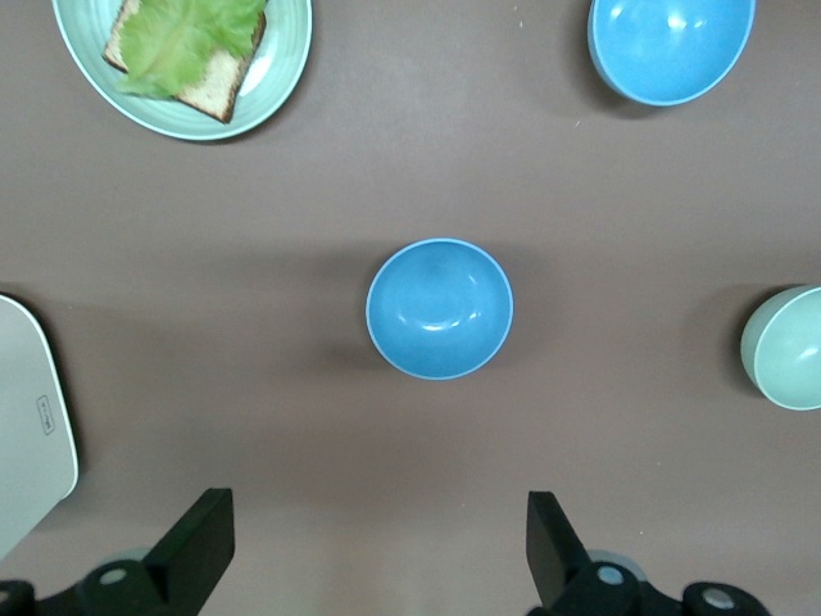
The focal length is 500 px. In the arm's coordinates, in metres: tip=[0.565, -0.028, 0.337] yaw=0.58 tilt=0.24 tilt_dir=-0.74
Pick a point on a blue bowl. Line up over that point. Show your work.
Blue bowl: at (440, 298)
Where the gripper would land: (381, 274)
Offset right in the image ≈ 0.057 m
Offset up in the image ≈ -0.032 m
Image right, in the arm's axes = (cos(yaw), sin(yaw)) = (cos(0.58), sin(0.58)) = (0.836, 0.548)
Image up, in the arm's axes = (-sin(yaw), cos(yaw)) = (-0.548, 0.836)
Move = offset right × image right + offset up × image up = 0.057 × (0.836, 0.548) + (-0.032) × (-0.548, 0.836) = (0.065, 0.004) m
Goal = tip + move = (0.565, -0.028) + (0.065, 0.004) = (0.630, -0.024) m
Length of the move = √(0.065² + 0.004²) = 0.065 m
Lined up before moving (within 0.02 m)? 0.065 ≥ 0.02, so no
